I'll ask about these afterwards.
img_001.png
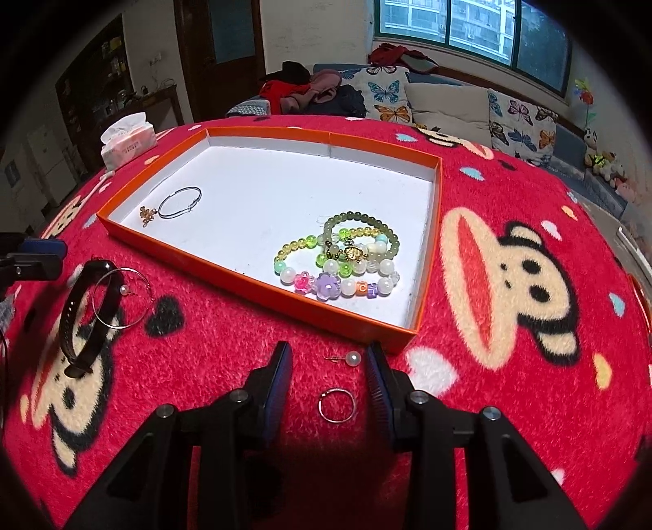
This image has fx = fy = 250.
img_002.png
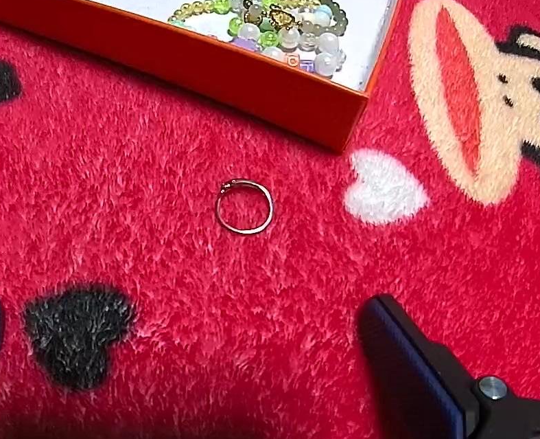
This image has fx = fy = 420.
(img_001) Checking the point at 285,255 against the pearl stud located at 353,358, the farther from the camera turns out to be the point at 285,255.
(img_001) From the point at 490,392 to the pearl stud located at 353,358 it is 8.2 cm.
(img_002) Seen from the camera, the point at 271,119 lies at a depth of 14.8 cm.
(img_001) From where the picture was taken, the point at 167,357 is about 12.1 cm away.
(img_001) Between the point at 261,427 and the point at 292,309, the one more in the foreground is the point at 261,427.
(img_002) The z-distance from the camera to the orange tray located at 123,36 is 13.8 cm.
